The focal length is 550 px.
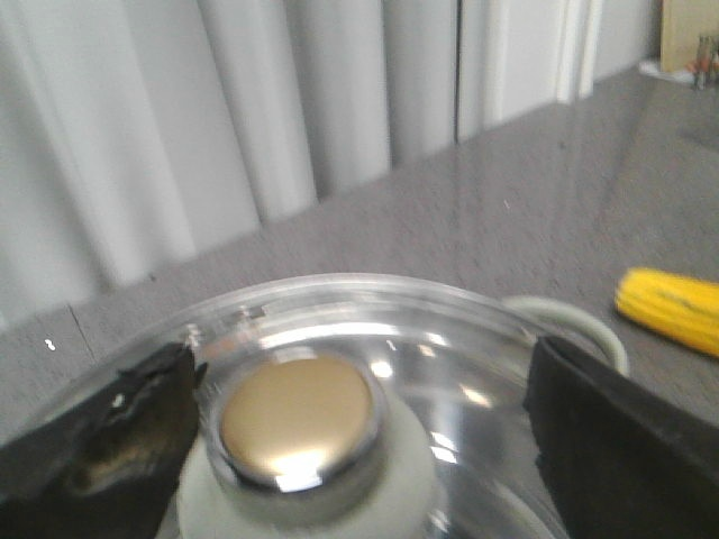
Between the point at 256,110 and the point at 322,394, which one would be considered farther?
the point at 256,110

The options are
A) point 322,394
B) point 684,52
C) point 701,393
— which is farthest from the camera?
point 684,52

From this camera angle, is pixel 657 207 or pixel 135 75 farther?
pixel 657 207

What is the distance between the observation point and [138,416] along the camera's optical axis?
3.31 inches

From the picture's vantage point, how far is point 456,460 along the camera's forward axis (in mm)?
263

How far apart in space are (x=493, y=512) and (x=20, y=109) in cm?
44.3

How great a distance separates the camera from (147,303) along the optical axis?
49.7 cm

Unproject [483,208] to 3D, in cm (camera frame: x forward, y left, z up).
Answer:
(58.0, -12.9, 4.0)

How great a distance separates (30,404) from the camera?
409 mm

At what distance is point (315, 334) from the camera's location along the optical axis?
257 mm

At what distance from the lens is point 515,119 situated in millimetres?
763

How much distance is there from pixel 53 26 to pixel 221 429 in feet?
1.311

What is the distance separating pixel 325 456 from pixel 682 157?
644 millimetres

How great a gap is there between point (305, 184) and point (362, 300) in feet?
1.212

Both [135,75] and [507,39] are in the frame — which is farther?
[507,39]

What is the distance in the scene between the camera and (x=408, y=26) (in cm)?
63.5

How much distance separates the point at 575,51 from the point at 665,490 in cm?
80.0

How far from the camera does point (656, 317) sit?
385 mm

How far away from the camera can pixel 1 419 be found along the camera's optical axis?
1.314 feet

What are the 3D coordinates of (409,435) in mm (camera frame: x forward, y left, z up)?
(153, -14, -52)

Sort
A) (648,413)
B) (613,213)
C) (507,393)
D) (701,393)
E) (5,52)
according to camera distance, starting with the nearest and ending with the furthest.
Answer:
(648,413), (507,393), (701,393), (5,52), (613,213)

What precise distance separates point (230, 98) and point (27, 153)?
0.588 feet

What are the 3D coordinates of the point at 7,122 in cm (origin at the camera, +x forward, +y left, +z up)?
(43.5, 27.4, 9.6)
